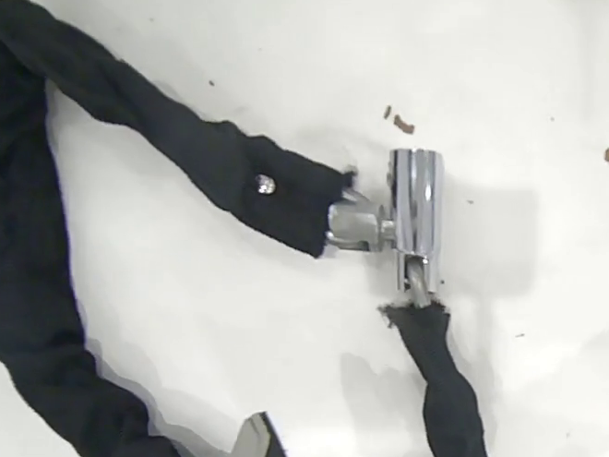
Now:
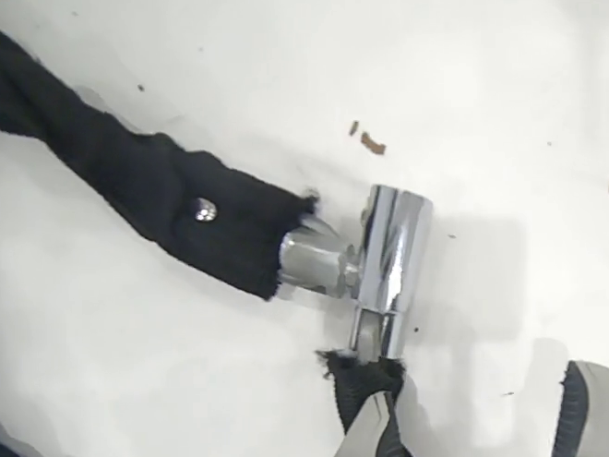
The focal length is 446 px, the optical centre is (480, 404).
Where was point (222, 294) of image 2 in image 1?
[284, 253]
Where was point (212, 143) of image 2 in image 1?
[269, 128]
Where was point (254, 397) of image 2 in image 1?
[312, 339]
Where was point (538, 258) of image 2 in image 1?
[543, 217]
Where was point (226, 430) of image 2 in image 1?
[290, 366]
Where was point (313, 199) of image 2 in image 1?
[352, 174]
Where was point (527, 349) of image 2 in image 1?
[534, 296]
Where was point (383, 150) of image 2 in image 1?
[412, 129]
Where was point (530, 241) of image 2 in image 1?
[536, 203]
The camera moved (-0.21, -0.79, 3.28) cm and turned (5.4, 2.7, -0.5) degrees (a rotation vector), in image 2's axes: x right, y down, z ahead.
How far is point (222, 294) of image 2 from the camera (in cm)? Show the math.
Same point in image 1: (284, 253)
Lens distortion: small
Corrected for the turn = (284, 253) rotated by (-5.4, -2.7, 0.5) degrees = (265, 294)
Shift in x = 265 − 222 = 43 px
Pixels from centre = 265 − 480 = -215 px
Depth = (focal length × move right − pixels from centre × move ahead) / shift = (446 × (-0.21) − (-215) × 3.28) / 43 = (-93.66 − (-705.2)) / 43 = 611.54 / 43 = 14.2 cm
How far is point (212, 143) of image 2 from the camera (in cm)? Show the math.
Same point in image 1: (269, 128)
Lens distortion: too large to triangulate
Depth ≈ 12.9 cm
